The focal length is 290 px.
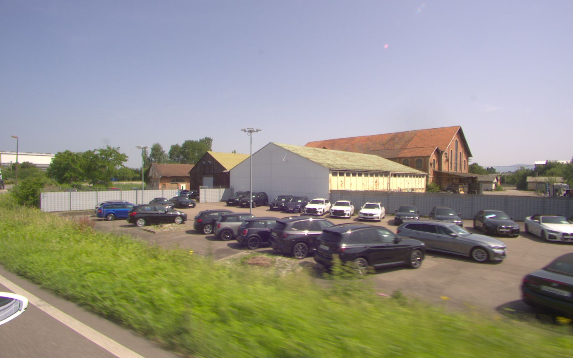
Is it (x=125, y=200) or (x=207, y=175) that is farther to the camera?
(x=207, y=175)

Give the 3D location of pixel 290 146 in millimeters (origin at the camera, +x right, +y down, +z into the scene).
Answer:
(579, -5278, 42269)

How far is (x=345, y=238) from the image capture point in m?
10.2

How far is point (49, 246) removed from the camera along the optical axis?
6.24m

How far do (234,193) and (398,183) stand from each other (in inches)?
1028

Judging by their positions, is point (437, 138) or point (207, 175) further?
point (437, 138)

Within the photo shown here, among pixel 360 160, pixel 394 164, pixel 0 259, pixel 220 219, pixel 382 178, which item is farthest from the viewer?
pixel 394 164

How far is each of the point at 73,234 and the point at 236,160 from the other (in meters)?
46.7

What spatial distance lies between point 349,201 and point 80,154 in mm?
51623

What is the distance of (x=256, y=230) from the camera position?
1465cm

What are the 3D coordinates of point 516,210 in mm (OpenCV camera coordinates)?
(19742, 2131, 25171)

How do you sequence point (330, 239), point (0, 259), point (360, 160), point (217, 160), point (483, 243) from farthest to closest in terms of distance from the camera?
point (217, 160) > point (360, 160) > point (483, 243) > point (330, 239) > point (0, 259)

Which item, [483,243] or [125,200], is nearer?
[483,243]

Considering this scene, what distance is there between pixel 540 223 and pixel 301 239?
51.9 ft

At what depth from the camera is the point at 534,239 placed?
58.9 feet

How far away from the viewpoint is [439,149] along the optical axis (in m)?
56.8

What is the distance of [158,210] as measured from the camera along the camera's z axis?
22390 millimetres

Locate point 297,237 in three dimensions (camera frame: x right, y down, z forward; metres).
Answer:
(0.47, 2.18, 12.63)

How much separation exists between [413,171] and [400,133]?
25.5 meters

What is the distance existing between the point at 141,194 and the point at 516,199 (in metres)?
40.5

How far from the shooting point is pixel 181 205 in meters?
36.0

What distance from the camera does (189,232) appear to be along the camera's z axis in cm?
1928

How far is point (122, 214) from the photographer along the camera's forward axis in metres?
25.9
